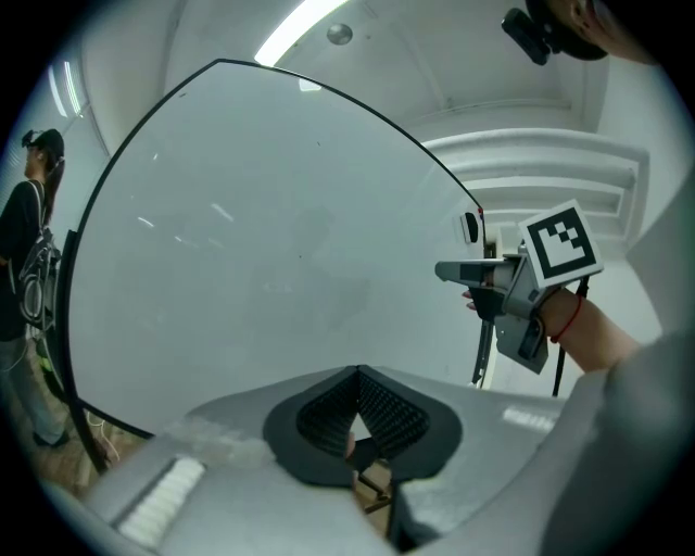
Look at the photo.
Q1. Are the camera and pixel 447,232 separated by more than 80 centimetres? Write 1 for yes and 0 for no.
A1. 0

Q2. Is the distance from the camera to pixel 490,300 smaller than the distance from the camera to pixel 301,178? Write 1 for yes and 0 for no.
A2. 1

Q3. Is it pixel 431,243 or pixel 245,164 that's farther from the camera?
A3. pixel 431,243

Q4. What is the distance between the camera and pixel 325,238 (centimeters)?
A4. approx. 28.2 centimetres

